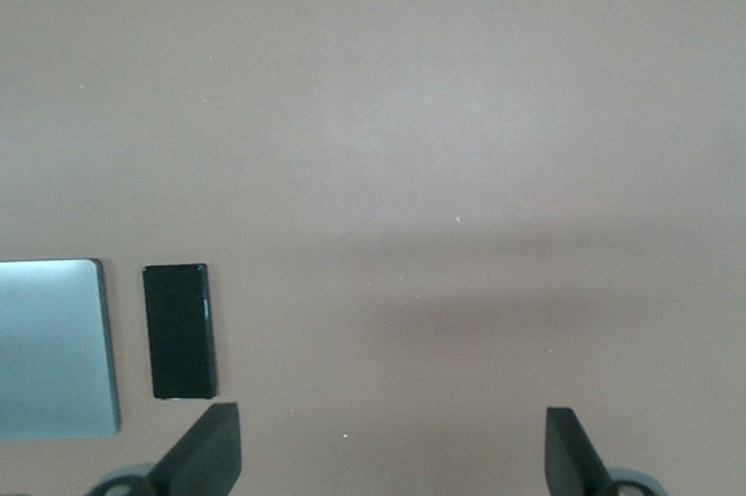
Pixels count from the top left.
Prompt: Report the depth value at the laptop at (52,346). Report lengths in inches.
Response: 23.3 inches.

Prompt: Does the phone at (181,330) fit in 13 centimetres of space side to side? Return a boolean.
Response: True

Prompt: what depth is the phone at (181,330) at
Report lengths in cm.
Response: 58.8 centimetres.

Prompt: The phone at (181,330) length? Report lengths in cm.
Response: 15.5 centimetres.

